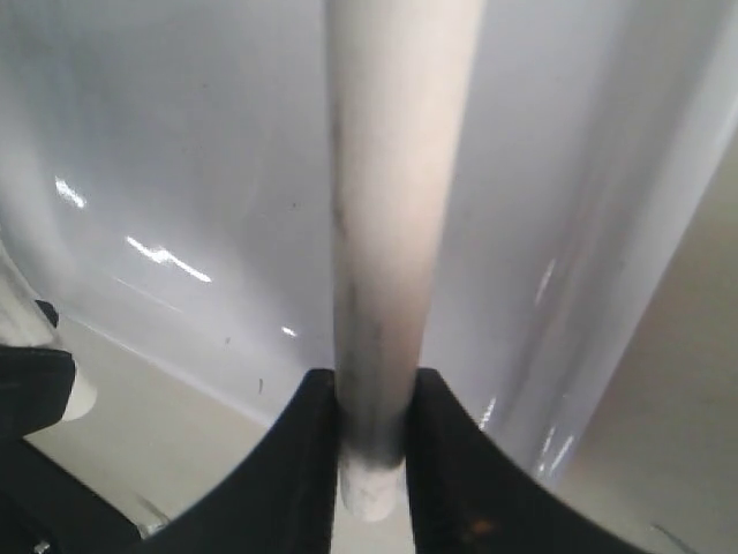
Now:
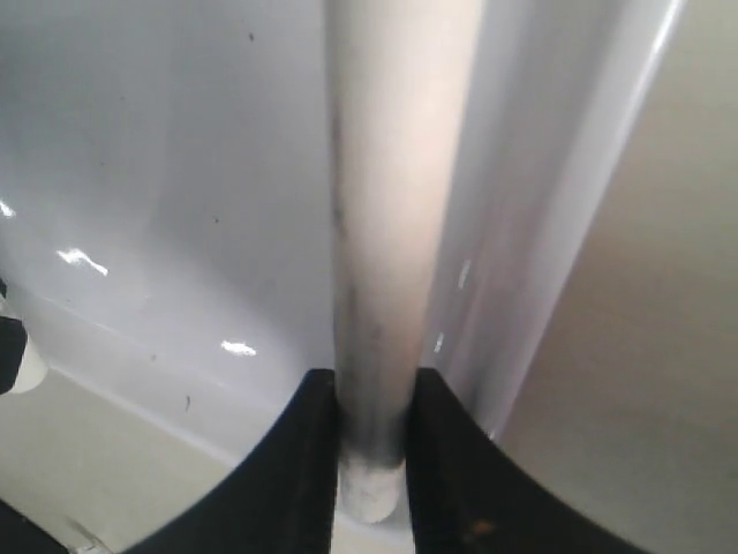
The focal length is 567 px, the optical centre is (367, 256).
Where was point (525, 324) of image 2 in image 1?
[618, 312]
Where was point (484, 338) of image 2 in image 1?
[572, 326]
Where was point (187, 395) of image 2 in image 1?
[260, 378]
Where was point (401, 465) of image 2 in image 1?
moved
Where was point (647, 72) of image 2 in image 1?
out of view
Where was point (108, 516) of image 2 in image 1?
[178, 494]
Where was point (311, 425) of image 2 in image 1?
on the gripper
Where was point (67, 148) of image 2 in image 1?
[152, 138]
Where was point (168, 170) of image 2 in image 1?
[251, 158]
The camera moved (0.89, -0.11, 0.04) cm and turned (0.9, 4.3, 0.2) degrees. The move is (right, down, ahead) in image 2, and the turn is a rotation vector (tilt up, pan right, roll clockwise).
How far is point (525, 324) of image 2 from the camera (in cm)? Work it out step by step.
Match in image 1: (618, 312)
Lens distortion: small
With the camera's turn undone = (618, 312) rotated by (-0.9, -4.3, -0.2) degrees = (569, 318)
Disparity in x = 569 - 525 = 44 px
Pixels from centre = 569 - 367 = 202 px
Depth = (focal length × move right - pixels from centre × move ahead) / disparity = (567 × 0.89 - 202 × 0.04) / 44 = (504.63 - 8.08) / 44 = 496.55 / 44 = 11.3 cm
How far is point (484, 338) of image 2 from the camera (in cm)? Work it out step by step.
Match in image 1: (572, 326)
Lens distortion: small
With the camera's turn undone = (572, 326) rotated by (-0.9, -4.3, -0.2) degrees = (526, 333)
Disparity in x = 526 - 484 = 42 px
Pixels from centre = 526 - 367 = 159 px
Depth = (focal length × move right - pixels from centre × move ahead) / disparity = (567 × 0.89 - 159 × 0.04) / 42 = (504.63 - 6.36) / 42 = 498.27 / 42 = 11.9 cm
